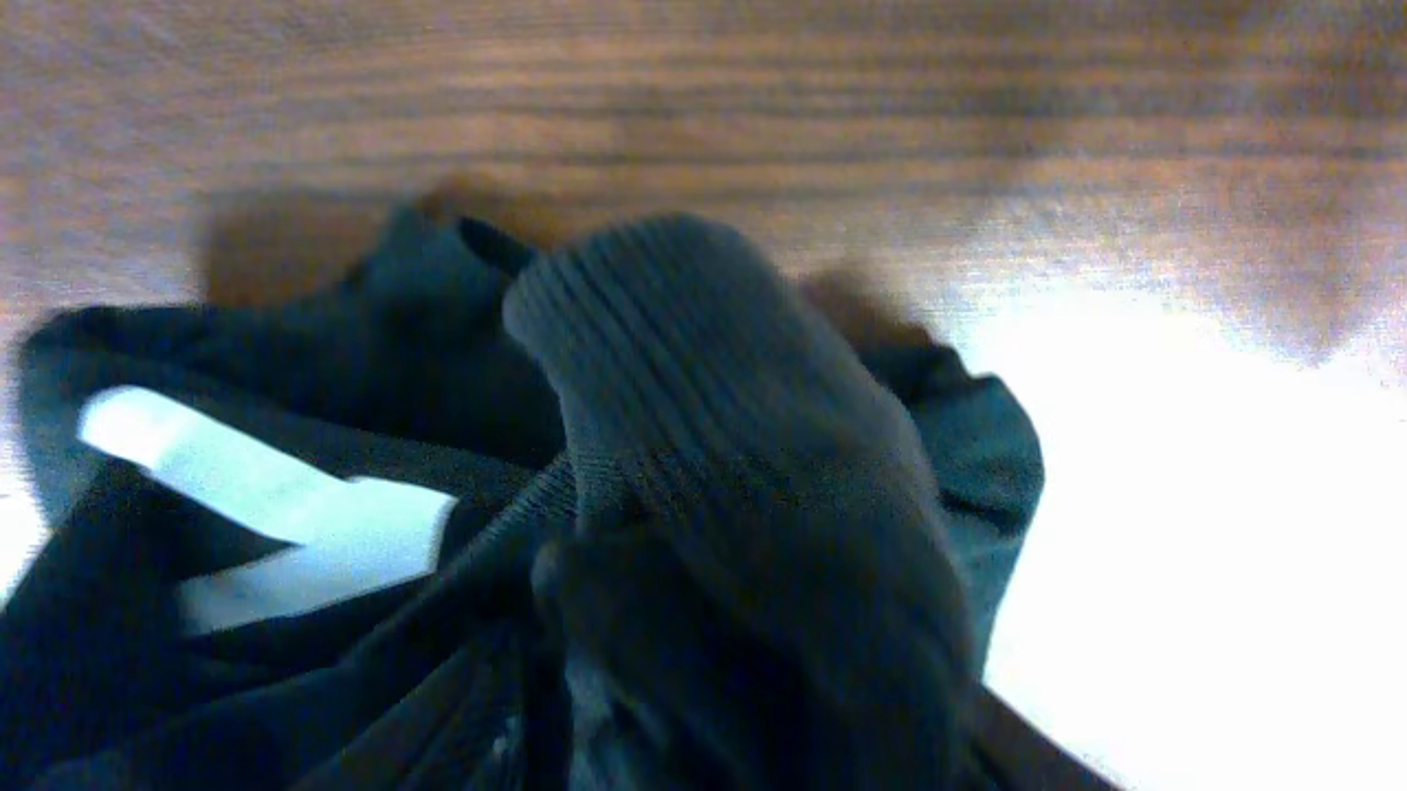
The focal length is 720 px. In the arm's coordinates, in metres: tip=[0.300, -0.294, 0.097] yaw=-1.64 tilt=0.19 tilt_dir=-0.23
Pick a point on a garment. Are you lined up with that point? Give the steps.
Garment: at (682, 585)
Going straight down, the gripper lands at: (699, 649)
Gap right in the image ≈ -0.002 m
Gap up in the image ≈ 0.017 m
Image right, in the arm's axes = (cos(yaw), sin(yaw)) = (cos(-1.64), sin(-1.64)) = (-0.069, -0.998)
Image up, in the arm's axes = (-sin(yaw), cos(yaw)) = (0.998, -0.069)
Move = gap right · image right + gap up · image up = -0.002 · (-0.069, -0.998) + 0.017 · (0.998, -0.069) = (0.017, 0.001) m
Goal = tip + move = (0.300, -0.294) + (0.017, 0.001) = (0.317, -0.293) m
Length of the move = √(0.017² + 0.001²) = 0.017 m
Lined up (within 0.02 m)? 0.017 < 0.02, so yes
